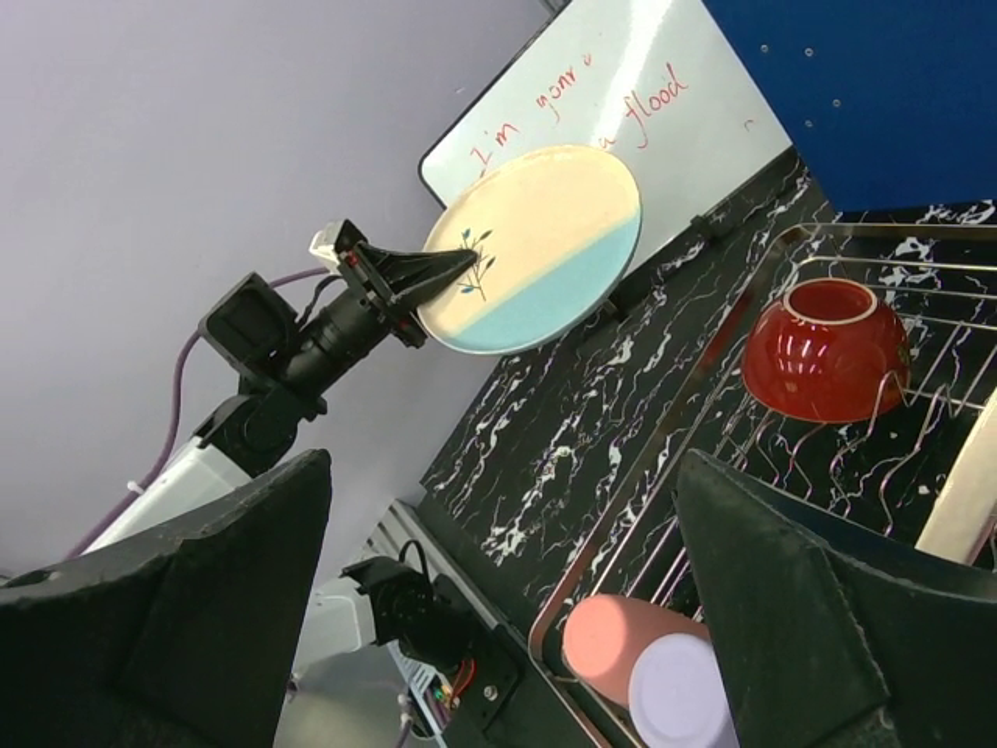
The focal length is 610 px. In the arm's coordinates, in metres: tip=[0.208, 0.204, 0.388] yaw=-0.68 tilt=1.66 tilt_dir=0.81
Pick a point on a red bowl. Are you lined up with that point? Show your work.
Red bowl: pixel (821, 349)
Where the gripper would land if it went straight down: below the image
Offset right in the image ≈ 0.055 m
Offset up in the image ≈ 0.217 m
Image right, in the arm's axes = (cos(yaw), sin(yaw)) = (cos(-0.68), sin(-0.68)) = (0.778, -0.629)
Image up, in the arm's axes = (-sin(yaw), cos(yaw)) = (0.629, 0.778)
Move = offset right × image right + offset up × image up = 0.055 × (0.778, -0.629) + 0.217 × (0.629, 0.778) = (0.179, 0.134) m
Target = tip + move = (0.208, 0.204) + (0.179, 0.134) = (0.387, 0.338) m
Distance to move = √(0.179² + 0.134²) = 0.224 m
Lined up (within 0.02 m)? 0.224 ≥ 0.02, so no
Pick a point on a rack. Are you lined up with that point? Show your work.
Rack: pixel (877, 471)
Where the gripper would land if it went straight down: below the image
Offset right in the image ≈ 0.037 m
Offset up in the image ≈ 0.189 m
Image right, in the arm's axes = (cos(yaw), sin(yaw)) = (cos(-0.68), sin(-0.68)) = (0.778, -0.629)
Image up, in the arm's axes = (-sin(yaw), cos(yaw)) = (0.629, 0.778)
Move = offset right × image right + offset up × image up = 0.037 × (0.778, -0.629) + 0.189 × (0.629, 0.778) = (0.148, 0.124) m
Target = tip + move = (0.208, 0.204) + (0.148, 0.124) = (0.356, 0.328) m
Distance to move = √(0.148² + 0.124²) = 0.193 m
Lined up (within 0.02 m)? 0.193 ≥ 0.02, so no
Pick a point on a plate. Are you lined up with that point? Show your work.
Plate: pixel (552, 222)
Where the gripper would land if it went straight down: below the image
Offset right in the image ≈ -0.060 m
Offset up in the image ≈ 0.363 m
Image right, in the arm's axes = (cos(yaw), sin(yaw)) = (cos(-0.68), sin(-0.68)) = (0.778, -0.629)
Image up, in the arm's axes = (-sin(yaw), cos(yaw)) = (0.629, 0.778)
Move = offset right × image right + offset up × image up = -0.060 × (0.778, -0.629) + 0.363 × (0.629, 0.778) = (0.182, 0.320) m
Target = tip + move = (0.208, 0.204) + (0.182, 0.320) = (0.390, 0.524) m
Distance to move = √(0.182² + 0.320²) = 0.368 m
Lined up (within 0.02 m)? 0.368 ≥ 0.02, so no
